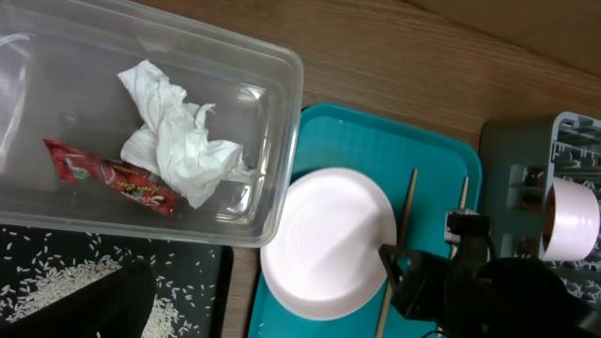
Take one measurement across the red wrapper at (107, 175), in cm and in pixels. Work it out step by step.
True size ≈ 13.0 cm
Edge pixels: (51, 158), (176, 198)
Size in the image = sqrt((176 - 51)^2 + (198 - 158)^2) = 131 px
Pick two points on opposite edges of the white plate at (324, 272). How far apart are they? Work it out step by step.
True size ≈ 19.7 cm
Edge pixels: (299, 316), (363, 175)
Size in the image = sqrt((363 - 299)^2 + (316 - 175)^2) = 155 px
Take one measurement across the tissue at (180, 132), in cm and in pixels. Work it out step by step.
True size ≈ 8.7 cm
Edge pixels: (154, 173), (199, 106)
Size in the image = sqrt((199 - 154)^2 + (173 - 106)^2) = 81 px
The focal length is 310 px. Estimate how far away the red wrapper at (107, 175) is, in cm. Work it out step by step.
Depth = focal length * true size / size in the image = 310 * 13.0 / 131 = 30.8 cm
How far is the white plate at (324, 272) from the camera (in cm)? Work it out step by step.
Depth = focal length * true size / size in the image = 310 * 19.7 / 155 = 39.4 cm
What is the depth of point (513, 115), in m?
0.49
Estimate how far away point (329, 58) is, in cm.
40.5
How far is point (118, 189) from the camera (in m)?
0.29
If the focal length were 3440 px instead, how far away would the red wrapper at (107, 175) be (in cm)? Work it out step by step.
Depth = focal length * true size / size in the image = 3440 * 13.0 / 131 = 341.4 cm
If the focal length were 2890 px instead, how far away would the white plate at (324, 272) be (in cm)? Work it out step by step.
Depth = focal length * true size / size in the image = 2890 * 19.7 / 155 = 367.3 cm
